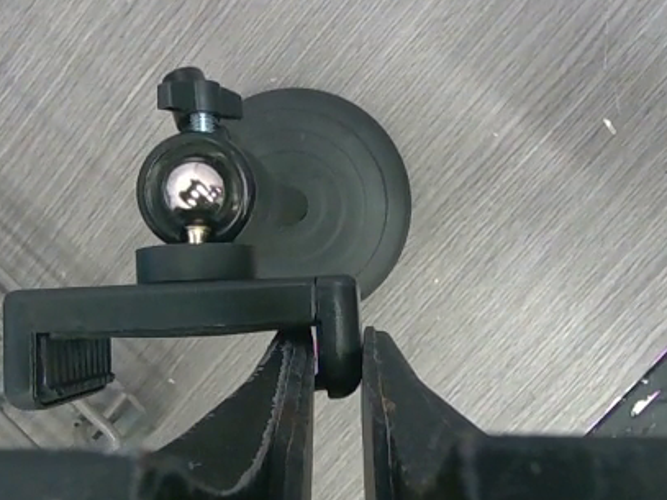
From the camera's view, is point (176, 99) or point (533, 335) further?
point (533, 335)

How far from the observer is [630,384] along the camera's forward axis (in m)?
0.311

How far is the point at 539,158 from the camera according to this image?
308 millimetres

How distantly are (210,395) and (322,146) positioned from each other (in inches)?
5.45

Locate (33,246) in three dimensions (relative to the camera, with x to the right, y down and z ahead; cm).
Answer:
(-15.4, -0.2, 33.3)

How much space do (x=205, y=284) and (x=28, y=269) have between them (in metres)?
0.246

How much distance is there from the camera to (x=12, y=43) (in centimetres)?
32.8

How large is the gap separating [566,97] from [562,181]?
0.130 feet

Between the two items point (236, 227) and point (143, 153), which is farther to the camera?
point (143, 153)

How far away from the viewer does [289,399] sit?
0.325 feet

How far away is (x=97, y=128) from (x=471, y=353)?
8.58 inches

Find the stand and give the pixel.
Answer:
[323, 187]

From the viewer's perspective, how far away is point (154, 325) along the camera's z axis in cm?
12.5

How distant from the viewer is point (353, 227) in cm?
30.0

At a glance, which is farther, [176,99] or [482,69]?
[482,69]

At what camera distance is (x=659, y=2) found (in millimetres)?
299

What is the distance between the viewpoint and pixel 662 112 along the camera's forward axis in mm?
302

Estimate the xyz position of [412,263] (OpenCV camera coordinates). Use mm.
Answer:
(39, 7, 317)
